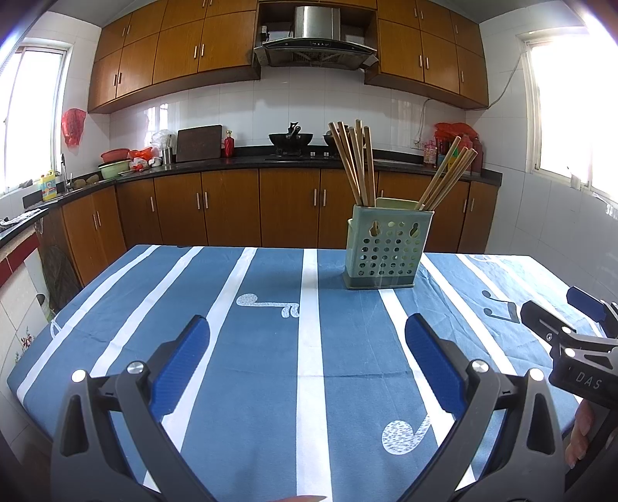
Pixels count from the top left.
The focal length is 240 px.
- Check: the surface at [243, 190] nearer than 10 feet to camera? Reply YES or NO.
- YES
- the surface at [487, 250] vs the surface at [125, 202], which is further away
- the surface at [487, 250]
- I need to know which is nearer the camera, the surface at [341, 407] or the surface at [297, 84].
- the surface at [341, 407]
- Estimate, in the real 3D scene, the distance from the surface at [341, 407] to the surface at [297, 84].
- 6.9 feet
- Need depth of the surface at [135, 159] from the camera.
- 5.2 feet
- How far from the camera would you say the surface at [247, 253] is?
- 1.6 feet
